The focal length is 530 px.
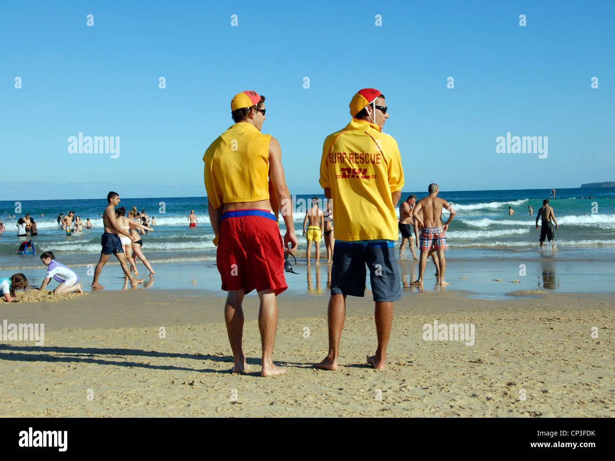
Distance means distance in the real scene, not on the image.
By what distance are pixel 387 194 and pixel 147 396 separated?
84.9 inches

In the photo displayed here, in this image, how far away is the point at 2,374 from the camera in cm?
408

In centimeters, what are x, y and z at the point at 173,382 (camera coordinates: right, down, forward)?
(-95, 108, 381)

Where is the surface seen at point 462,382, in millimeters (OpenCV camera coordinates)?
(1073, 1047, 3689)

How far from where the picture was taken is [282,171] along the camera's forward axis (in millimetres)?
3943

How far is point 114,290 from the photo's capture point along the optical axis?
9809 mm

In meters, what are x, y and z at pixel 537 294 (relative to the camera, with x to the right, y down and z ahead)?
(3.63, 1.01, 8.43)

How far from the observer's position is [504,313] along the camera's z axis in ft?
22.1

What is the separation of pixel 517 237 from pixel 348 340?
63.8 ft

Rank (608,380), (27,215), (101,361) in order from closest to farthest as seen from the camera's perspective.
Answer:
1. (608,380)
2. (101,361)
3. (27,215)

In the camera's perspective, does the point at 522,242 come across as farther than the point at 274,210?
Yes

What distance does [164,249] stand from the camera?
2043 centimetres

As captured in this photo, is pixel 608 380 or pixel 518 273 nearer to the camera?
pixel 608 380

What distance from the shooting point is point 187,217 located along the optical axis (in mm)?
45303

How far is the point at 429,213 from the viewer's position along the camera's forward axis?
10.0m

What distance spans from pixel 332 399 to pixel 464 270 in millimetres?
9520

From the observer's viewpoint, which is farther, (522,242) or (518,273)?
(522,242)

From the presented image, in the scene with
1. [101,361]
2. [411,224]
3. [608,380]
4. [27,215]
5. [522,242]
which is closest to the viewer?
[608,380]

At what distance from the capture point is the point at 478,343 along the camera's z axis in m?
4.96

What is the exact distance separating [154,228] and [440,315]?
31.1m

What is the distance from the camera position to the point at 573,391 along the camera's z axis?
135 inches

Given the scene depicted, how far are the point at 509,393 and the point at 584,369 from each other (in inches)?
37.7

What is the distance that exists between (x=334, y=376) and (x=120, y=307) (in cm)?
498
